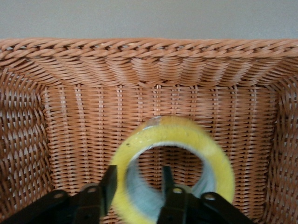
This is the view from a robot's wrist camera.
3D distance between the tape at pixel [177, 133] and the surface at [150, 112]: 71 mm
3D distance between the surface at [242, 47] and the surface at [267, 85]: 81 mm
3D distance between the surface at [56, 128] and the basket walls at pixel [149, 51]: 152 mm
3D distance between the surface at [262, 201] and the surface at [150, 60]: 223 mm
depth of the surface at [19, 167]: 198 mm
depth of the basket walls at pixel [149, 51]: 153 mm
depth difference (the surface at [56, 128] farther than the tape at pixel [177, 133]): 71 mm
